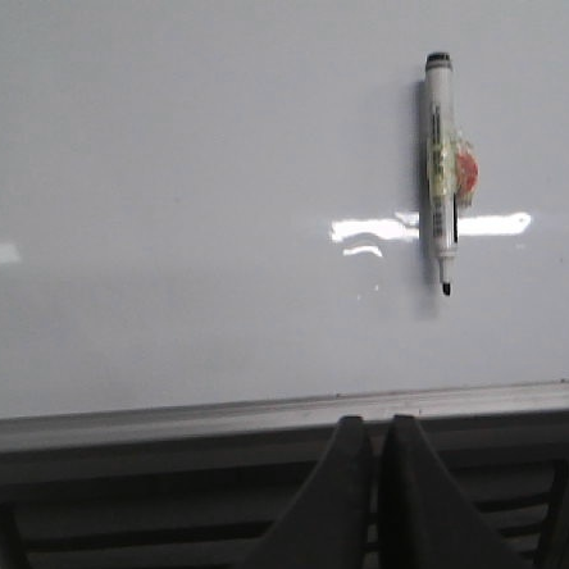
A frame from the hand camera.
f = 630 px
Homework: in the wrist camera image, how far above or below the gripper axis is the marker?
A) 2.5cm down
B) 2.5cm up
B
is the gripper right of the whiteboard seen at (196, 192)
A) No
B) Yes
B
How far should the hand move laterally to line up with the marker?
A) 3.9cm right
B) 3.9cm left
A
gripper pushed 50cm where it points... still short of the marker?
A) Yes
B) No
B
Is the whiteboard still farther away than 60cm along the line the tool tip is pointing?
A) No
B) Yes
A
